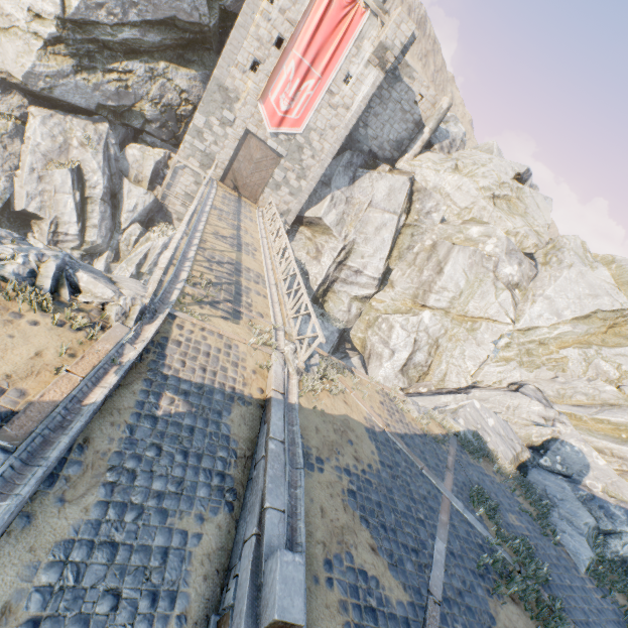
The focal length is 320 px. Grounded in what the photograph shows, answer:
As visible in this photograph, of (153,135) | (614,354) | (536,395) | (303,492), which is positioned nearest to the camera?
(303,492)

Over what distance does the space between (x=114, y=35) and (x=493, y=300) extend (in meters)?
27.8

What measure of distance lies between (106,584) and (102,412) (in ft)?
8.01

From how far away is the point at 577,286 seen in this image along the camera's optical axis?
69.8 ft

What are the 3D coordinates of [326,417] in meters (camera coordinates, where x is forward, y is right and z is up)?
(8.35, 0.31, -2.70)

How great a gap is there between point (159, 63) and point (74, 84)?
4984 mm

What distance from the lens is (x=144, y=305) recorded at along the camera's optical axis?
23.3 feet

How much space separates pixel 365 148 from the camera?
26.6 metres

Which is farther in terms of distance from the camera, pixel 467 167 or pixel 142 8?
pixel 467 167

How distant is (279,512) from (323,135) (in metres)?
23.6

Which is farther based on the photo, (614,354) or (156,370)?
(614,354)

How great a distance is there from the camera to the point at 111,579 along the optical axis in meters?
4.22

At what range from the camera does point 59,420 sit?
4.52 meters

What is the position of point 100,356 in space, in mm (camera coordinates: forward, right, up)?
(5590, -3699, -736)

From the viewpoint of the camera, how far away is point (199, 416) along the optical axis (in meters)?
6.53

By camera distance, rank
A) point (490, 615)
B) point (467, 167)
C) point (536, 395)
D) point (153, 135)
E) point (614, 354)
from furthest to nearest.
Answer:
1. point (467, 167)
2. point (153, 135)
3. point (614, 354)
4. point (536, 395)
5. point (490, 615)

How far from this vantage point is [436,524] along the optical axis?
7571 mm

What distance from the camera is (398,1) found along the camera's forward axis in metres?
73.3

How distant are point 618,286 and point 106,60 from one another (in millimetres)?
35223

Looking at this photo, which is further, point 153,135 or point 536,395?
point 153,135

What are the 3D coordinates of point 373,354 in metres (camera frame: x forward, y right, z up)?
(23.51, 4.34, -2.96)

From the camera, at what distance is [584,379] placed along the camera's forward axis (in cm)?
1887

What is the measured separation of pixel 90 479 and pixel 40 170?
21.8m
